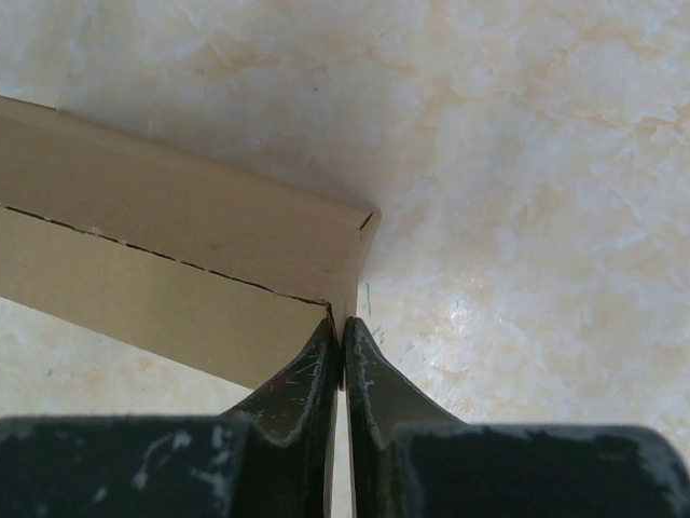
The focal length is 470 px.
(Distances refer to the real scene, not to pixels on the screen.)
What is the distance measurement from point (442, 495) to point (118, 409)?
1.378 feet

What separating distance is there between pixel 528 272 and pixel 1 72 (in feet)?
1.40

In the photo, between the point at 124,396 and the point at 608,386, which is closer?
the point at 608,386

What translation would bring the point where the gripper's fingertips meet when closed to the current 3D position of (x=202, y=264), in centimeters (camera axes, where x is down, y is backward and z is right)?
(-2.0, -0.4, -4.6)

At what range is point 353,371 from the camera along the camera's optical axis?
9.8 centimetres

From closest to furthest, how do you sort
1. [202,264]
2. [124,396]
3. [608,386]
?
[202,264], [608,386], [124,396]

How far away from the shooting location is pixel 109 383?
15.11 inches

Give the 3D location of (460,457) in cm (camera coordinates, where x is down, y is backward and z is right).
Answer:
(1.4, -3.1, 0.8)

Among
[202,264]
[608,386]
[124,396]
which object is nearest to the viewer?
[202,264]

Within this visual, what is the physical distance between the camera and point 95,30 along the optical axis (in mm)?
348

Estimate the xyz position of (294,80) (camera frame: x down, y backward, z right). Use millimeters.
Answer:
(-130, -340, -36)

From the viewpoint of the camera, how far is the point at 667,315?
1.103 ft

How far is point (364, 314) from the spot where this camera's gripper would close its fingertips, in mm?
209

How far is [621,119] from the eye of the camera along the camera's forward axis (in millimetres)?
322

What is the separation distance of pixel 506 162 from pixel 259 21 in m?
0.20

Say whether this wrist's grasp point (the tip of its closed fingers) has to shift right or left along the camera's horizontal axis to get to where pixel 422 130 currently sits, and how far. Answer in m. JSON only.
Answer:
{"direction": "right", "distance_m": 0.056}

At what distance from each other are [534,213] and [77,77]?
356mm

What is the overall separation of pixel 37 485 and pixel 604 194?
0.37 m

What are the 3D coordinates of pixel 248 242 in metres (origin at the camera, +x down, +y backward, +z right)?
(-0.006, -0.175, -0.036)

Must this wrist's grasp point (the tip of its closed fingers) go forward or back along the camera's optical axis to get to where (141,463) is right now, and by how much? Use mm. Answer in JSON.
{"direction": "back", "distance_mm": 117}

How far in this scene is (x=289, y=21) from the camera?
33.5 cm

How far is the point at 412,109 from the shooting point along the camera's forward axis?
0.34 meters

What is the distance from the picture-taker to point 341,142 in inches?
13.48

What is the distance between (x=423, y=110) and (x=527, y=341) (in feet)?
0.62

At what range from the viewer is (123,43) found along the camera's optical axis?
0.35m

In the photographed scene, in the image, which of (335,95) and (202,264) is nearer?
(202,264)

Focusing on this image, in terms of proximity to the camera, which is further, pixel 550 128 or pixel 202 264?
pixel 550 128
